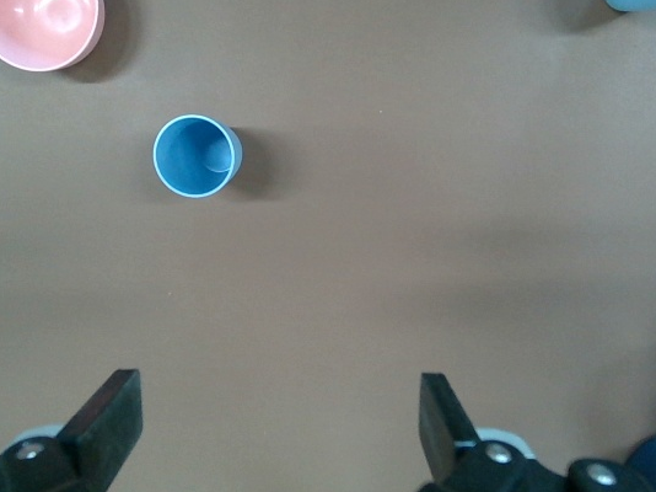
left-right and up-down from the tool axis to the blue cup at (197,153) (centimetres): left 12.3; up 8.1
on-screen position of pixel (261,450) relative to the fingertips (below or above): below
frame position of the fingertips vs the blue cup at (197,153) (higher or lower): lower
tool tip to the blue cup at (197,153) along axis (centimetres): 39.7
